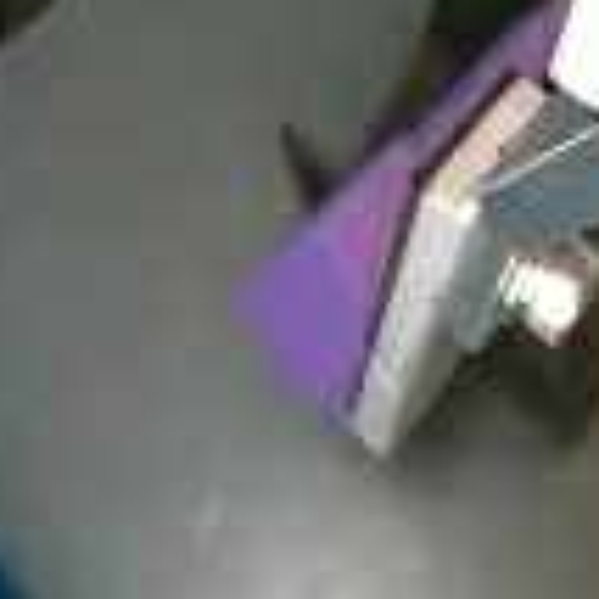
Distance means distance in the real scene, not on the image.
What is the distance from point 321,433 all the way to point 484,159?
0.26 m

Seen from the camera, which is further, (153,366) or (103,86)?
(103,86)

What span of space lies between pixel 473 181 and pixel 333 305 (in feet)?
0.48

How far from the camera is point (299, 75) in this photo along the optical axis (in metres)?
0.41

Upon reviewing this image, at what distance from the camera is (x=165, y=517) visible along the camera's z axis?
37.3 cm

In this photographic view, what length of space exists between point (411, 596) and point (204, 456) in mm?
94

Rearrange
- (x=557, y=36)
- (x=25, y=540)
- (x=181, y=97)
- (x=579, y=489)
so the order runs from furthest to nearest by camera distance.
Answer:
(x=181, y=97) → (x=25, y=540) → (x=579, y=489) → (x=557, y=36)

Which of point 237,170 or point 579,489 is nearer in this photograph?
point 579,489

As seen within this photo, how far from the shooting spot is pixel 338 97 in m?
0.40

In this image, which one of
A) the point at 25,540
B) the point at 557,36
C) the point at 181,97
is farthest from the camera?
the point at 181,97

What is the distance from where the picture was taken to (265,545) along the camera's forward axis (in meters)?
0.36

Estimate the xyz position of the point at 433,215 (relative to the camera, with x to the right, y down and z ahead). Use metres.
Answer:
(0.016, -0.008, 0.114)

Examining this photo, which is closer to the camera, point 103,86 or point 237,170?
point 237,170

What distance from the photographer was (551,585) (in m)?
0.34

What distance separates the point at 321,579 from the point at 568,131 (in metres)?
0.27

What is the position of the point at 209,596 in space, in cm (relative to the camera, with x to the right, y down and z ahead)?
(-3.7, 9.2, 36.1)

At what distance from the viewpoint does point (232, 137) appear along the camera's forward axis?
41.1 centimetres

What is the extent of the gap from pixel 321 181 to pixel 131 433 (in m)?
0.13

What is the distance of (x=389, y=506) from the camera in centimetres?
35.7

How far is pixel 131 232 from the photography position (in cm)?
40.9

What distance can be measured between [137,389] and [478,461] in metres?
0.14

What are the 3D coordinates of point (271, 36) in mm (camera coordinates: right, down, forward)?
(-14, -92, 419)

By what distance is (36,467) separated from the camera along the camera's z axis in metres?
0.39
